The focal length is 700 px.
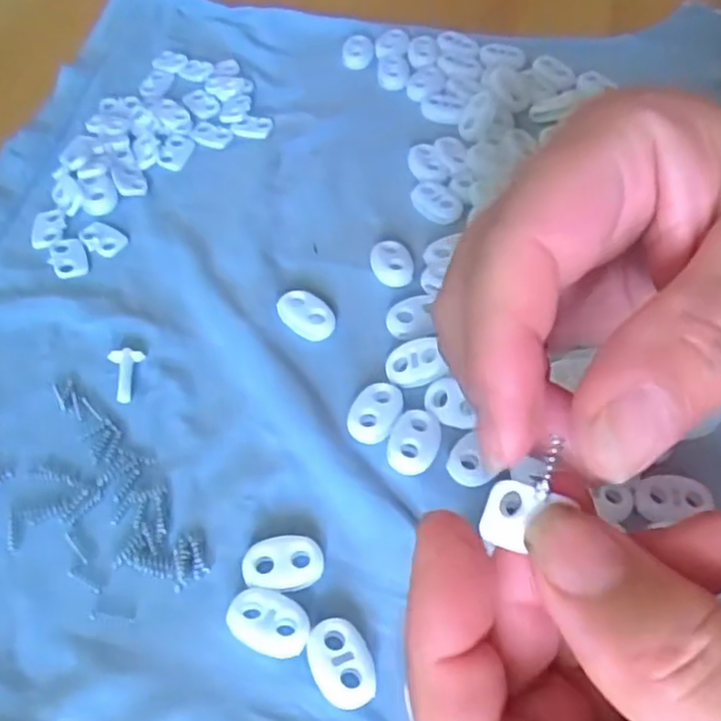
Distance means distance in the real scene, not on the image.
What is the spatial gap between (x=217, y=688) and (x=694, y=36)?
0.357m

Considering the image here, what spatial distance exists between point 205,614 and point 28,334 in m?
0.120

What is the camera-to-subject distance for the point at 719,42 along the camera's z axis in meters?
0.343

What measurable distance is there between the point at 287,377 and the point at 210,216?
85 mm

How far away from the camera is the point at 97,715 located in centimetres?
17.1

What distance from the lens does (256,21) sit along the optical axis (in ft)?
1.171

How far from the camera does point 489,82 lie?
1.043 ft

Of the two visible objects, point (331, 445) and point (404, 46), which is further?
point (404, 46)

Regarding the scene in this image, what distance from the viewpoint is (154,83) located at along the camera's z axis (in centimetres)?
33.0

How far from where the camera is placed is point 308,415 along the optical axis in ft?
0.726

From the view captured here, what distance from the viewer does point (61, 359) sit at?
23.7 centimetres

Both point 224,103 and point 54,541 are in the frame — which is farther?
point 224,103

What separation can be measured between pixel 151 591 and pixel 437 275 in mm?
143

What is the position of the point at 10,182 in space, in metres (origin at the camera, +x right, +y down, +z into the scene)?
(-0.143, -0.073, 0.284)

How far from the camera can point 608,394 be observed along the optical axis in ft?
0.386

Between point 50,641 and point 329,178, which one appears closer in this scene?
point 50,641

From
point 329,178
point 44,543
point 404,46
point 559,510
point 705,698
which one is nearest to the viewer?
point 705,698

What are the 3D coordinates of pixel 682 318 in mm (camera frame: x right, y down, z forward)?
(56, -7, 122)

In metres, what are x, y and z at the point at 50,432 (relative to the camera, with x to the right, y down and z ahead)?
(-0.099, 0.023, 0.221)

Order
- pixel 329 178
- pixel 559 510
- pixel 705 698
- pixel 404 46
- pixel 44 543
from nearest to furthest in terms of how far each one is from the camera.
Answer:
pixel 705 698 → pixel 559 510 → pixel 44 543 → pixel 329 178 → pixel 404 46

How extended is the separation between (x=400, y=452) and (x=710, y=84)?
24.6 centimetres

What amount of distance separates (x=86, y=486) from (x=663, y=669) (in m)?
0.166

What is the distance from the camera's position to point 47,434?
22.0cm
